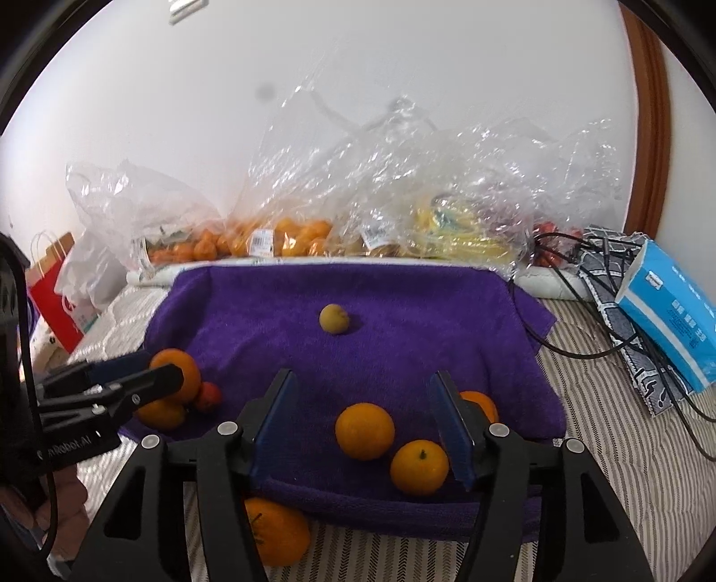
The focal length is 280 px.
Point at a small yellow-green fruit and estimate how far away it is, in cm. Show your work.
Location: (334, 319)
Edges: (318, 319), (351, 319)
Size in pixels = 351 - 318 = 33 px
Physical size ≈ 2.8 cm
Distance from the camera = focal length * physical size / size in pixels = 280 * 2.8 / 33 = 23.8 cm
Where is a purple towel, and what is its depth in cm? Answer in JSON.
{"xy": [403, 323], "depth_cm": 24.0}
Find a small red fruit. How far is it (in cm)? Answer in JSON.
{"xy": [208, 396], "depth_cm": 17.3}
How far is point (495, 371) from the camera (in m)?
0.177
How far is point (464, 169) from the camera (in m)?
0.273
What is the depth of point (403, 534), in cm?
10.2
